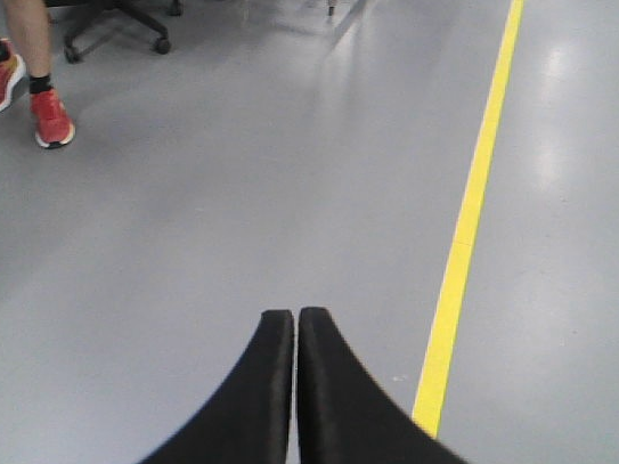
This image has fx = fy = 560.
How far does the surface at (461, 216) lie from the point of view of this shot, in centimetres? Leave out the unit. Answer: 165.8
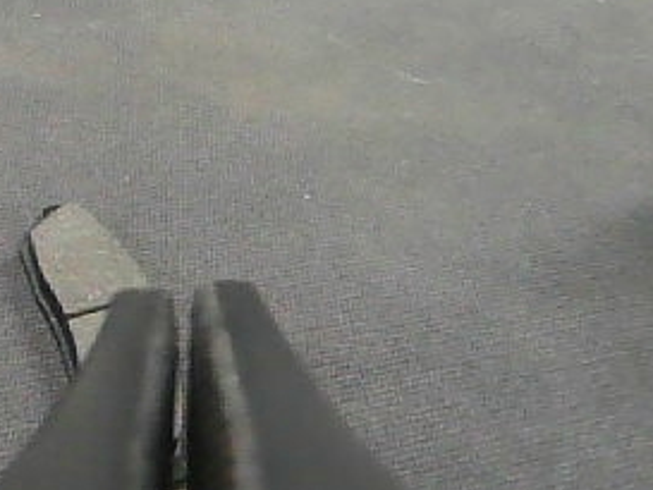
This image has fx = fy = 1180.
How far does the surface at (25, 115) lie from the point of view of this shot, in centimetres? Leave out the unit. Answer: 46.7
